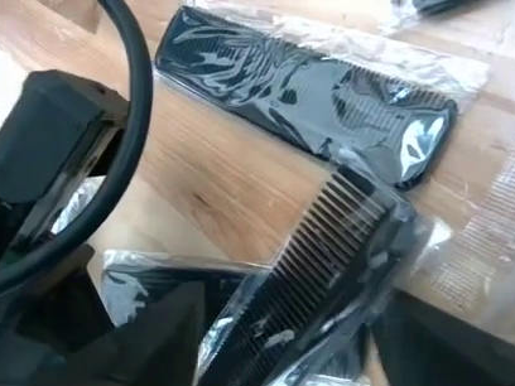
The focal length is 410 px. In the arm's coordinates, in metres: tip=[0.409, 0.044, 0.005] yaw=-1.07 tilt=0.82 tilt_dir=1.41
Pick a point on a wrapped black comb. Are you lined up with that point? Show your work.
Wrapped black comb: pixel (331, 284)
Where the gripper would land if lowered vertically: (311, 296)
Offset right in the image ≈ 0.006 m
Offset up in the image ≈ 0.003 m
Image right, in the arm's axes = (cos(yaw), sin(yaw)) = (cos(-1.07), sin(-1.07)) = (0.480, -0.877)
Image up, in the arm's axes = (-sin(yaw), cos(yaw)) = (0.877, 0.480)
Move = offset right × image right + offset up × image up = 0.006 × (0.480, -0.877) + 0.003 × (0.877, 0.480) = (0.006, -0.004) m
Goal = tip + move = (0.409, 0.044) + (0.006, -0.004) = (0.415, 0.040) m
Distance to move = √(0.006² + (-0.004)²) = 0.007 m
Lined up (within 0.02 m)? 0.007 < 0.02, so yes
